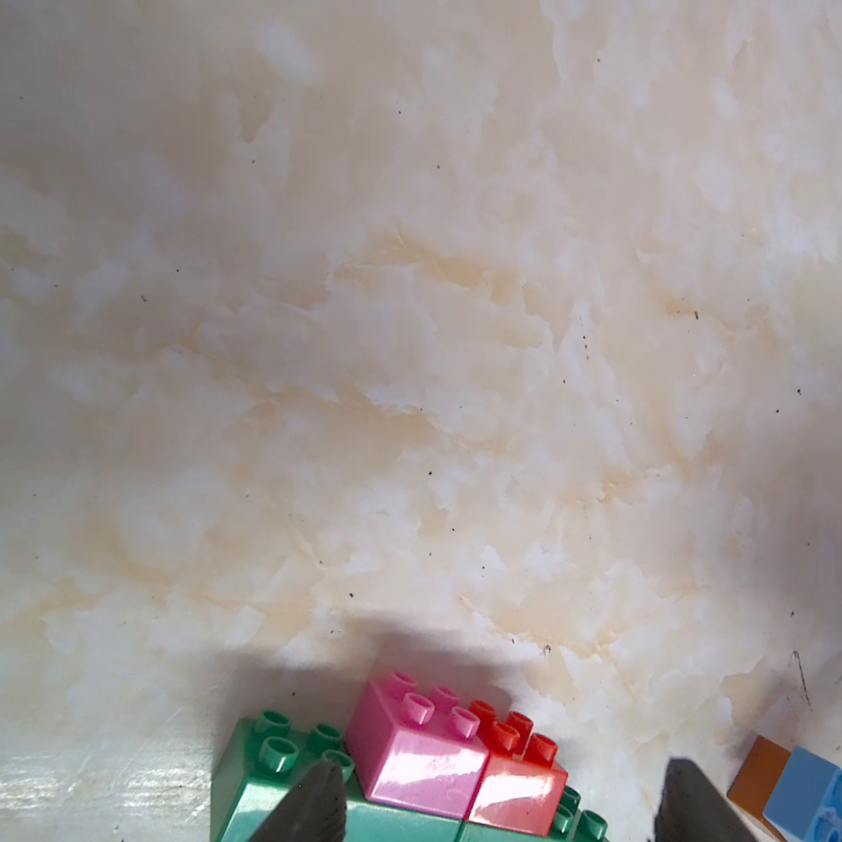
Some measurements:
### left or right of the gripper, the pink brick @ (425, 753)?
left

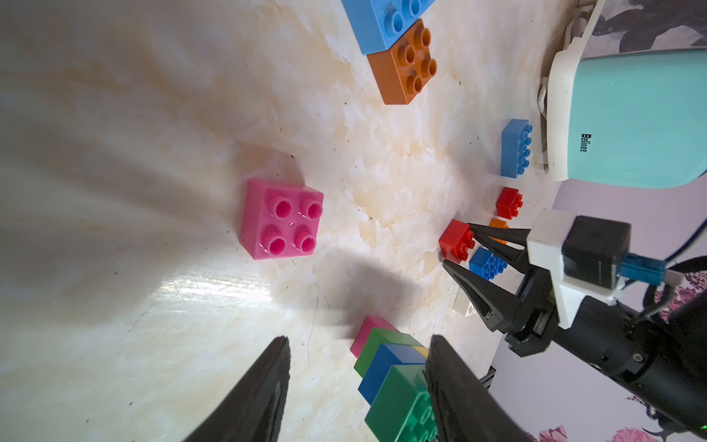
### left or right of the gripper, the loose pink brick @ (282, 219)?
left

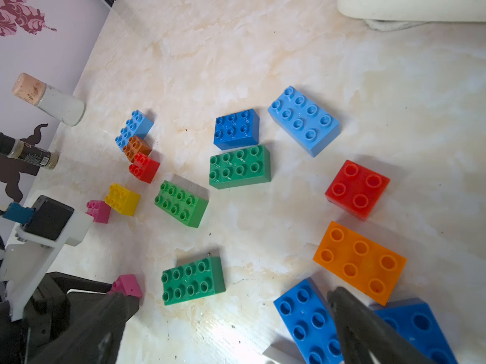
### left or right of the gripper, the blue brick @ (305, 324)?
right

